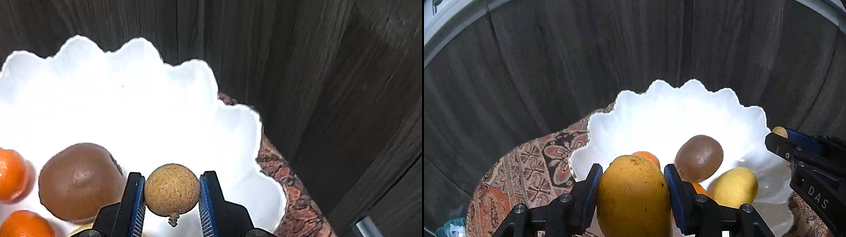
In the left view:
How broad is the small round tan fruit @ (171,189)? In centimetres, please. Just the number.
2.3
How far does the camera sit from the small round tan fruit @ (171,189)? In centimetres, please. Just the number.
11.1
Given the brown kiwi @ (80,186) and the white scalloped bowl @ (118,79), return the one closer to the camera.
brown kiwi
